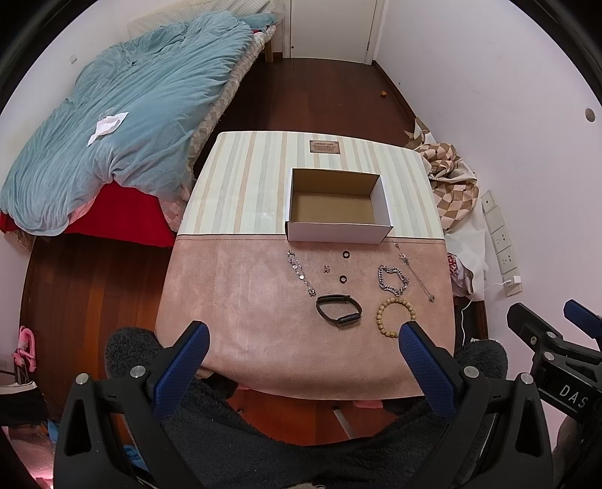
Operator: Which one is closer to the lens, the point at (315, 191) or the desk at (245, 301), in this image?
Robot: The desk at (245, 301) is closer.
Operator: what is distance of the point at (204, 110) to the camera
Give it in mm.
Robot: Roughly 527 millimetres from the viewpoint.
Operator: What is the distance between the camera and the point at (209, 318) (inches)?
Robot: About 14.3 inches.
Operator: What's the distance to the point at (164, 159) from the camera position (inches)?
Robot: Its depth is about 16.5 inches.
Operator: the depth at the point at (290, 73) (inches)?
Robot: Estimated at 61.4 inches.
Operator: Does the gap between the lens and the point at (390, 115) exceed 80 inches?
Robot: No.
